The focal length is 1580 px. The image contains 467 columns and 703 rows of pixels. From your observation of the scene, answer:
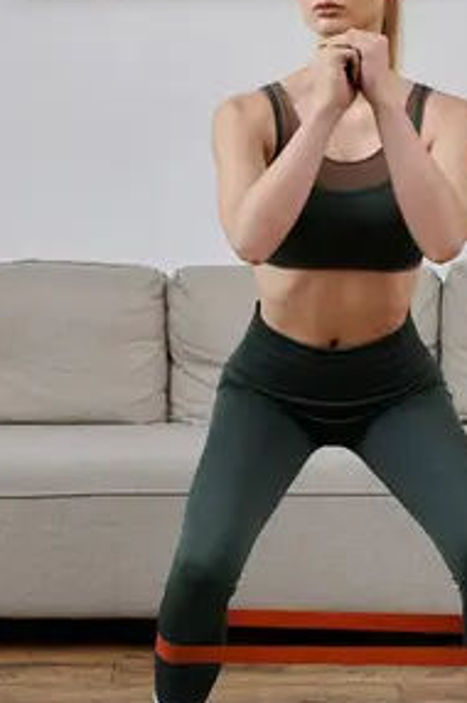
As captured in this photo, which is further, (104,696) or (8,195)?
(8,195)

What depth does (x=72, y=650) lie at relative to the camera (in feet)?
11.6

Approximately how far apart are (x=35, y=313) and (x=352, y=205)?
1.78 meters

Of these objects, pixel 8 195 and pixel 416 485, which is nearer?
pixel 416 485

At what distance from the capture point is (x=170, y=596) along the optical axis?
2413mm

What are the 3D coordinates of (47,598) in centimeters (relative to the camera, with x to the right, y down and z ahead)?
(-41, 54, 347)

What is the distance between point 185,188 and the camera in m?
4.28

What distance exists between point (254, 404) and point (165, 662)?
0.42 meters

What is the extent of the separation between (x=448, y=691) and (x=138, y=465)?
82 centimetres

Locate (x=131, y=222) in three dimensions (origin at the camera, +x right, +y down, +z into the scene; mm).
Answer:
(-278, -352, 4289)

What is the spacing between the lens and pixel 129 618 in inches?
141

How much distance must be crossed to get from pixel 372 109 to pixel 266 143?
0.21m

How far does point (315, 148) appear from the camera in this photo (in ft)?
7.20

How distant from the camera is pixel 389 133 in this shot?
86.7 inches

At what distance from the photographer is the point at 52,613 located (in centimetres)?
346

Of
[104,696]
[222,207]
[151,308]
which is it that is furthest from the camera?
[151,308]

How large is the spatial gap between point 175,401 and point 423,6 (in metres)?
1.26

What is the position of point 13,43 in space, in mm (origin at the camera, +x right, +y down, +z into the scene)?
(-595, -835, 4243)

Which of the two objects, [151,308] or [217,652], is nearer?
[217,652]

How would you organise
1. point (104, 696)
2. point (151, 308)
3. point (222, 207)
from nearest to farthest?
point (222, 207)
point (104, 696)
point (151, 308)

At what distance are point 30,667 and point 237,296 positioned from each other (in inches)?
44.2

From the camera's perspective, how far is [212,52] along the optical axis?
4.25m

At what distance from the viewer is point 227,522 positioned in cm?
239
